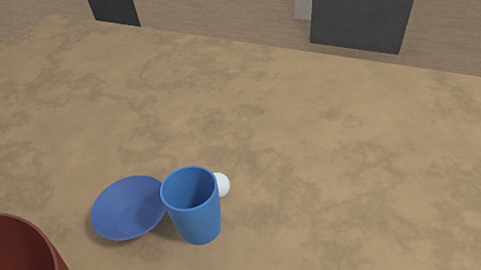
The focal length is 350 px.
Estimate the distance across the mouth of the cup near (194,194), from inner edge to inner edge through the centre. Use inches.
Approx. 2.7 inches.
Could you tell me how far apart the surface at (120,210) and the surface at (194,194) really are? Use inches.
Approx. 5.1 inches.
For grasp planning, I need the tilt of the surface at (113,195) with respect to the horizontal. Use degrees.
Approx. 51°.
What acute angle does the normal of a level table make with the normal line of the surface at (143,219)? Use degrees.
Approx. 0°.
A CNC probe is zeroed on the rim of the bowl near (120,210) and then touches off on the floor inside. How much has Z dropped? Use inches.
Approx. 1.3 inches.
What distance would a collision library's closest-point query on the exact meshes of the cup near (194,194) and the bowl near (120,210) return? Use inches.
Approx. 0.4 inches.
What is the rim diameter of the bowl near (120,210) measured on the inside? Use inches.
Approx. 4.5 inches.
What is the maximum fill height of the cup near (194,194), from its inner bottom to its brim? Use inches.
Approx. 3.5 inches.
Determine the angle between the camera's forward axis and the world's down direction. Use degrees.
Approx. 48°.
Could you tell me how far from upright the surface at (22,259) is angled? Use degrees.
Approx. 9°.
